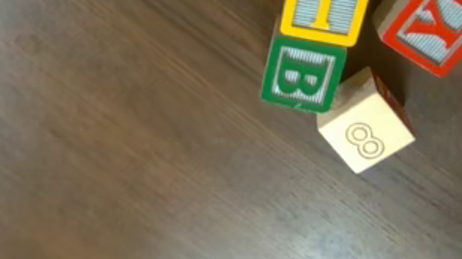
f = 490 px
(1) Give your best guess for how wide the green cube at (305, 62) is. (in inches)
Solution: around 1.2 in
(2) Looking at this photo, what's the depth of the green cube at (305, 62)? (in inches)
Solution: around 7.7 in
